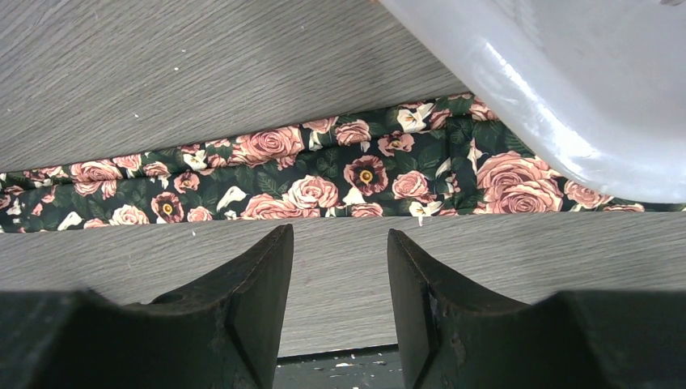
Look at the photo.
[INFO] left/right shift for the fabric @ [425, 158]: 44 millimetres right
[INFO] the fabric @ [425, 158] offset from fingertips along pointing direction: 48 millimetres
